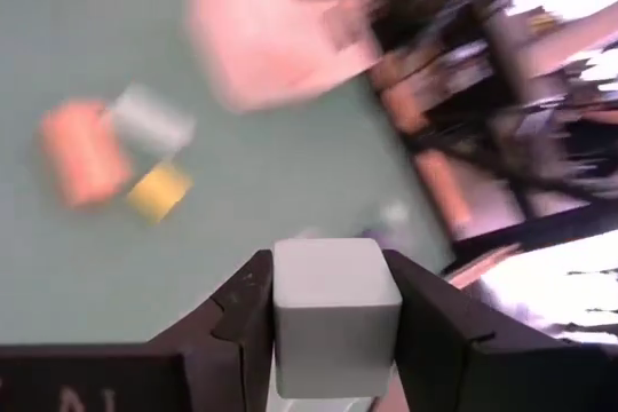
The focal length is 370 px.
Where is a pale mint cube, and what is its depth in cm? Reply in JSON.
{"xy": [335, 300], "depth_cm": 8.6}
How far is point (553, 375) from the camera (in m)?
0.043
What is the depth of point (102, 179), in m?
0.245
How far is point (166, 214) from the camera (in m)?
0.305
